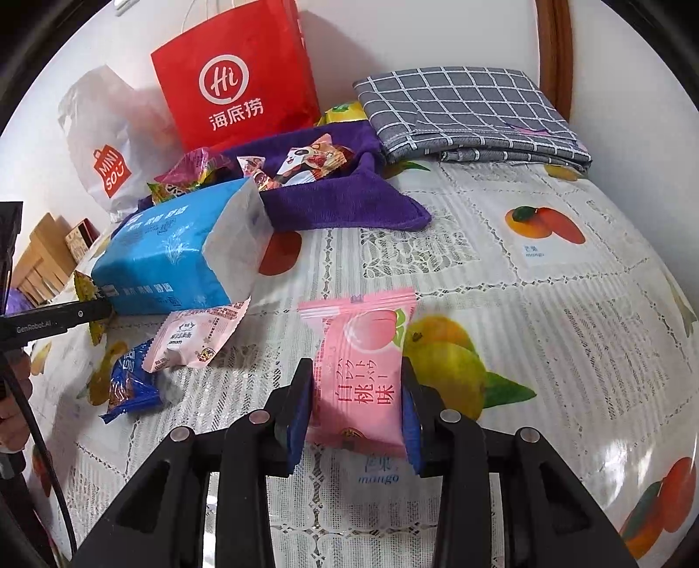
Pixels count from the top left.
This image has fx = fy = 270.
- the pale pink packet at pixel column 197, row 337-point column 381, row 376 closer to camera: point column 381, row 376
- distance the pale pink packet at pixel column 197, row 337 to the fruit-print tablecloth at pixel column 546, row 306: 20.4 cm
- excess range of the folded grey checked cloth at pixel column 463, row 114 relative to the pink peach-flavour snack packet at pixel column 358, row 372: 19.8 cm
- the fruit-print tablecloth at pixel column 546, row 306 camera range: 13.3 cm
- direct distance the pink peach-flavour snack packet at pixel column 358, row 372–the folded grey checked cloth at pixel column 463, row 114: 38.0 cm
